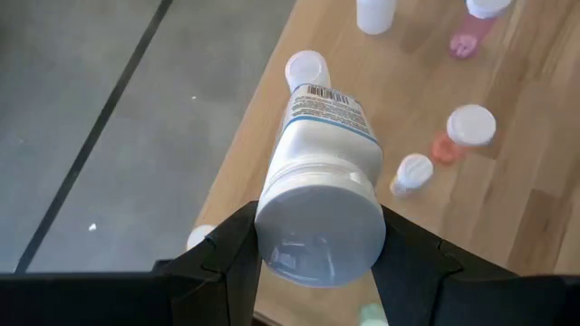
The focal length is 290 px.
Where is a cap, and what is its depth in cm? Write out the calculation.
Pixel: (472, 120)
Edges: (471, 104), (471, 146)
Span in pixels = 146 - 104 = 42 px
Actual span: about 2.7 cm
Depth = focal length * actual span / span in pixels = 290 * 2.7 / 42 = 18.6 cm
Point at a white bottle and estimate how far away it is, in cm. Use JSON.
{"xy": [319, 214], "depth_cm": 8.3}
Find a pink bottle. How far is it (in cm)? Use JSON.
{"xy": [466, 48], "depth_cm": 24.5}
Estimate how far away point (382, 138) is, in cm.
25.0
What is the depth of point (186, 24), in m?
1.602
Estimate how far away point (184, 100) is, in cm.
149.5
